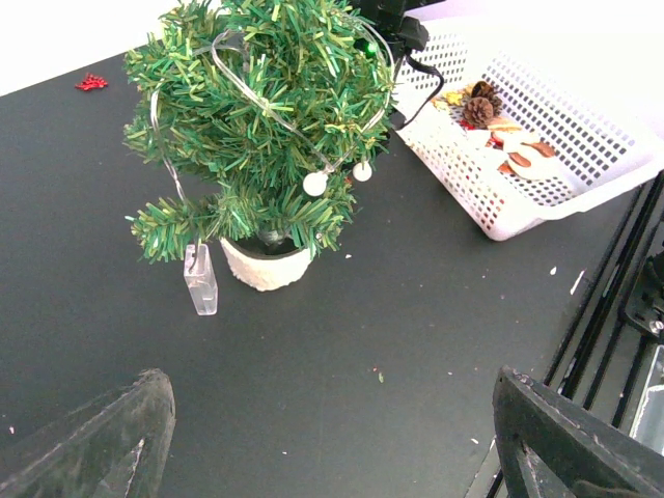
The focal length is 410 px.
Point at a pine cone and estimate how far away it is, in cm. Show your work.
Location: (478, 111)
Edge pixels: (470, 122), (488, 99)
Span in pixels = sqrt((488 - 470)**2 + (122 - 99)**2) = 29 px
Actual span ~ 4.6 cm
Distance from the camera = focal length * actual span / span in pixels = 410 * 4.6 / 29 = 65.0 cm
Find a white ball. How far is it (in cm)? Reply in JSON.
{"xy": [314, 184], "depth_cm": 27.1}
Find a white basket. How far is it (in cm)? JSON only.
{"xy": [609, 153], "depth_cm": 54.1}
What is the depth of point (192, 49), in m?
0.234
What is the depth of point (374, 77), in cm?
24.2
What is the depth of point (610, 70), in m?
0.676
